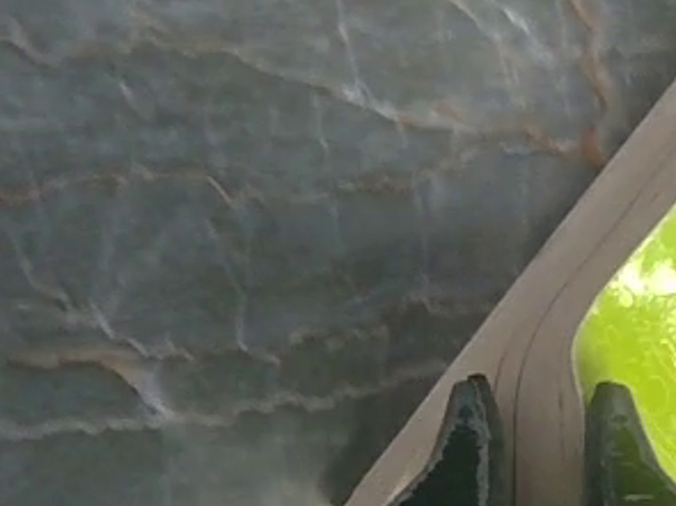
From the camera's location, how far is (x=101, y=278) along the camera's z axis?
144 mm

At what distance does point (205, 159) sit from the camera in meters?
0.15

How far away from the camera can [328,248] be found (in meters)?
0.15

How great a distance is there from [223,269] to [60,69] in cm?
3.4

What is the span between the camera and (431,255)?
161 mm

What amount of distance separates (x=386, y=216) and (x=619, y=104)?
48mm

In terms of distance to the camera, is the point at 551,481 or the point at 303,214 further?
the point at 303,214

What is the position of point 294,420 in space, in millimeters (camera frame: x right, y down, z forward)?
(-6, 25, 155)

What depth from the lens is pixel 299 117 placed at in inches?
5.96

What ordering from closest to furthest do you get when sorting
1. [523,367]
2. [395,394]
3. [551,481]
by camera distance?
[551,481] → [523,367] → [395,394]

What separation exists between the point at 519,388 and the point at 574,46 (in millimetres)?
64

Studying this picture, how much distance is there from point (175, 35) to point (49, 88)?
0.02 m

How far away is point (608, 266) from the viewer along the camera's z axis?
13.9cm

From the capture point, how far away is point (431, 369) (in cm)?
16.2

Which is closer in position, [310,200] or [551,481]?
[551,481]

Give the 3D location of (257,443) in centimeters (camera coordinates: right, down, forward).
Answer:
(-1.1, 2.8, 15.3)

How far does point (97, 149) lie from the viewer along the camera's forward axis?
14.3cm

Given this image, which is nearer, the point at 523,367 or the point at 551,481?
the point at 551,481

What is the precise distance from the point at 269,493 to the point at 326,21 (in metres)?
0.07

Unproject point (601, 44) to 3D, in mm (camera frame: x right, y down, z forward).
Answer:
(46, -36, 168)

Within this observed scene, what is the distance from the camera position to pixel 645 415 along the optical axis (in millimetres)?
140

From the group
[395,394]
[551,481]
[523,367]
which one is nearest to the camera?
[551,481]

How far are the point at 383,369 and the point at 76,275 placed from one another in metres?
0.05
